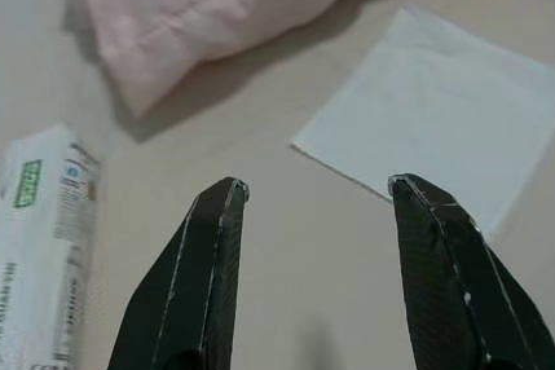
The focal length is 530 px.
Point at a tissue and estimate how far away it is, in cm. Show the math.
Pixel: (443, 105)
Edge pixels: (356, 68), (536, 167)
Size in the image = √((536 - 356)² + (167 - 68)²) = 205 px
Physical size ≈ 10.1 cm
Distance from the camera = focal length · physical size / size in the image = 530 · 10.1 / 205 = 26.1 cm
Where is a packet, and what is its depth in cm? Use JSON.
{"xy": [22, 281], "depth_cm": 21.1}
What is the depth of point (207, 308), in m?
0.071
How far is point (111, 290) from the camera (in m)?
0.230
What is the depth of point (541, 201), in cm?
23.4
